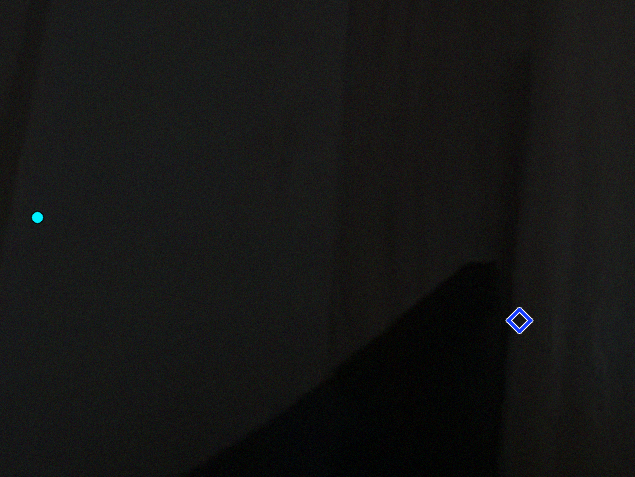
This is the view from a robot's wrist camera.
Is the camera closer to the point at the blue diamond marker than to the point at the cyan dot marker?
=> Yes
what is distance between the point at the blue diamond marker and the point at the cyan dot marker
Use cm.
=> 5.8 cm
